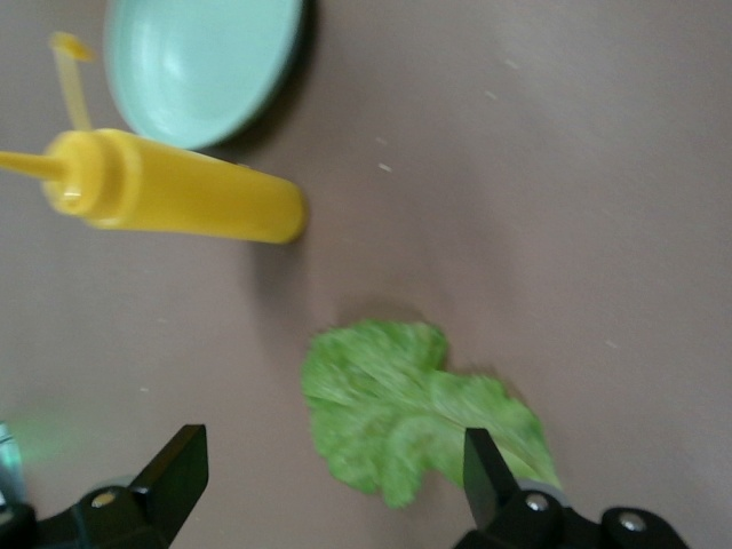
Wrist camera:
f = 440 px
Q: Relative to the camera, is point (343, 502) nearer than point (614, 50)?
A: no
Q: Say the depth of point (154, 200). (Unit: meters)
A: The camera is 0.209 m from point (154, 200).
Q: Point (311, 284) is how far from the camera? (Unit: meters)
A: About 0.316 m from the camera.
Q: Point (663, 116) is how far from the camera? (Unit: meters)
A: Its depth is about 0.221 m.
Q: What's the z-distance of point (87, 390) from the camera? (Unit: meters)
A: Approximately 0.436 m.
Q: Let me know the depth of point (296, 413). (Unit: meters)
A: About 0.322 m from the camera.
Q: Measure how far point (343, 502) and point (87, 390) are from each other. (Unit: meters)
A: Around 0.296 m, point to point.
